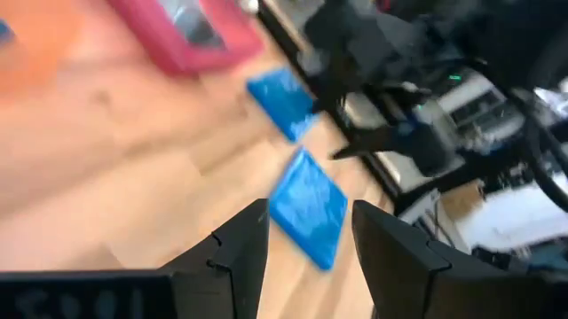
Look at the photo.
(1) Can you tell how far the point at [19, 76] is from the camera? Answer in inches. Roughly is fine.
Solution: Roughly 11 inches.
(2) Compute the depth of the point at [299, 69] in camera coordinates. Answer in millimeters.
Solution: Roughly 761 millimeters.
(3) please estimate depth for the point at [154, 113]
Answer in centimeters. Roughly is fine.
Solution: Roughly 37 centimeters.
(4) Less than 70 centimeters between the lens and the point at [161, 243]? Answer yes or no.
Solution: Yes.
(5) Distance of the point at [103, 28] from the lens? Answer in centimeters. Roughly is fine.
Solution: Roughly 37 centimeters.
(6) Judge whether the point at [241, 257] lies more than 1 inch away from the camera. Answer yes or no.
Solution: Yes.
